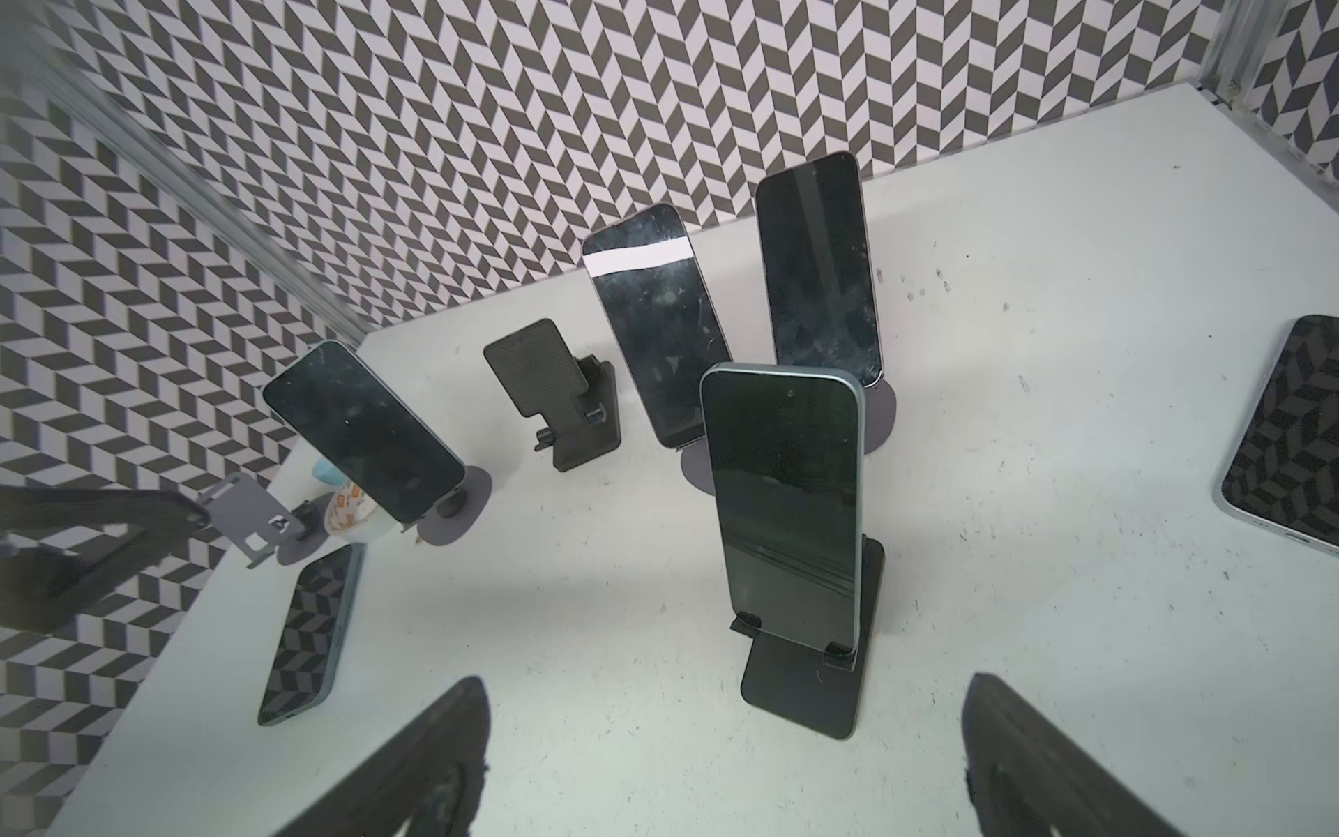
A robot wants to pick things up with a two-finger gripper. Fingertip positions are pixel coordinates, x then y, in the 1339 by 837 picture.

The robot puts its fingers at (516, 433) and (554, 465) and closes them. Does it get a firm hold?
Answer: No

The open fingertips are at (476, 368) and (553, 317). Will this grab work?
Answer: No

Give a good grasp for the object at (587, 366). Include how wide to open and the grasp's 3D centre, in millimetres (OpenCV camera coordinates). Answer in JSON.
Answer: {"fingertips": [[493, 384], [576, 332]], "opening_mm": 87, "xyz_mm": [-160, -67, 411]}

